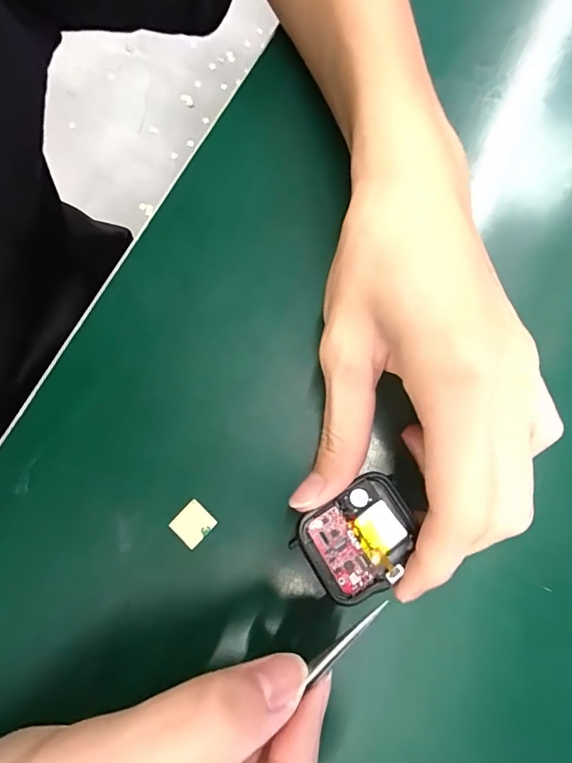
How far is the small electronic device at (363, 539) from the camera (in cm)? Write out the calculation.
Endpoints: (313, 571), (410, 509)
Real size: about 4.4 cm
Size in the image = sqrt((410 - 313)^2 + (571 - 509)^2) = 115 px
Focal length: about 420 px
Distance from the camera = focal length * real size / size in the image = 420 * 4.4 / 115 = 16.1 cm
